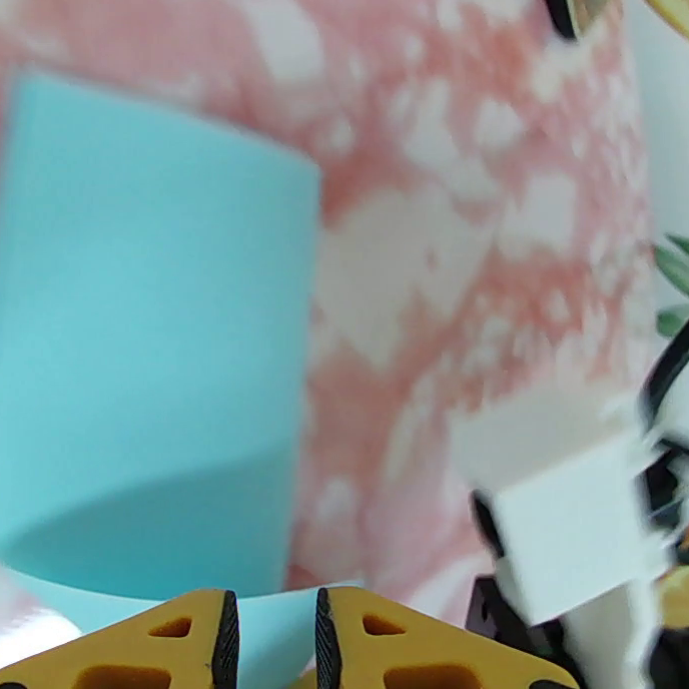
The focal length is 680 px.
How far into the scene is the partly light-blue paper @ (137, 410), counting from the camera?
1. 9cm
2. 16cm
2
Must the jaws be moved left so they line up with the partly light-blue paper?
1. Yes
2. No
1
